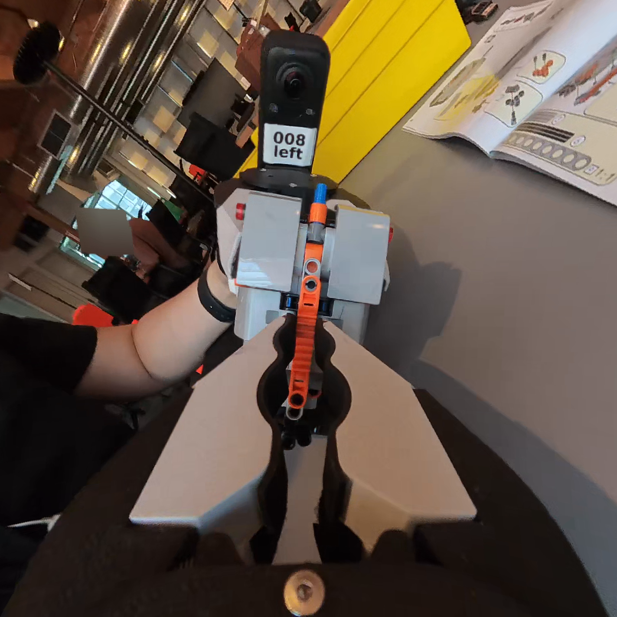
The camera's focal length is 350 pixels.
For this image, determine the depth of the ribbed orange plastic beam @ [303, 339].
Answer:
0.142 meters
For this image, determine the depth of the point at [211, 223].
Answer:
4.632 meters
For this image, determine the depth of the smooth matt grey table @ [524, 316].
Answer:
0.154 meters
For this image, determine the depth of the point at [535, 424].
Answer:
0.124 meters
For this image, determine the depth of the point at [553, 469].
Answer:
0.111 meters
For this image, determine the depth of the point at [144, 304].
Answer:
2.529 meters
